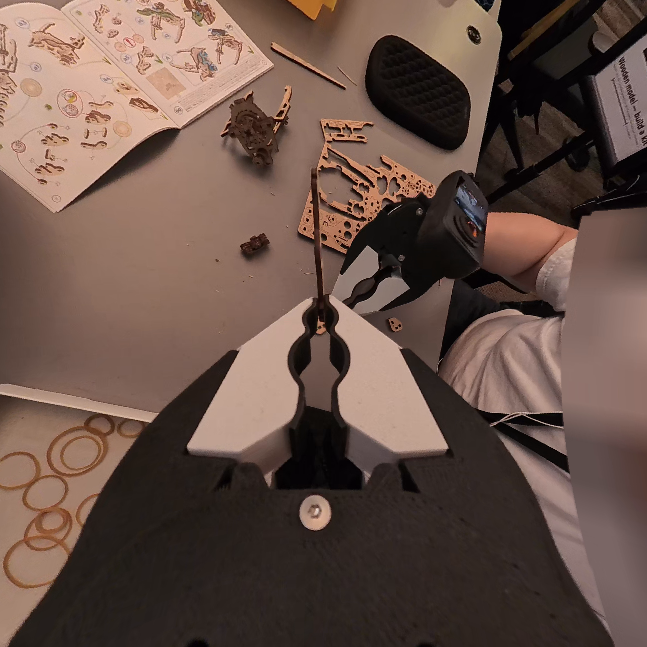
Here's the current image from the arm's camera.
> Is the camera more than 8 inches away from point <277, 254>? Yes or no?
Yes.
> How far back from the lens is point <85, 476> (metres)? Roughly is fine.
0.23 metres.
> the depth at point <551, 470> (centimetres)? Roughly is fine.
29 centimetres.
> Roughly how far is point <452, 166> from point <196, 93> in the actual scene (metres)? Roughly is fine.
0.37 metres.
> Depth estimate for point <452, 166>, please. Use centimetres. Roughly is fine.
44 centimetres.
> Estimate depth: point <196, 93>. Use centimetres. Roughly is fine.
30 centimetres.
